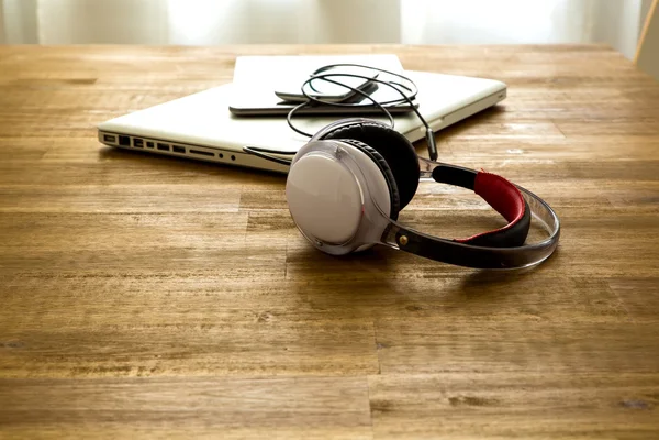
the white ear cup near column 334, row 193 measured width:
84 mm
the headphones major axis length:
206 mm
the black ear cup near column 388, row 151/the silver laptop farther from lens:
the silver laptop
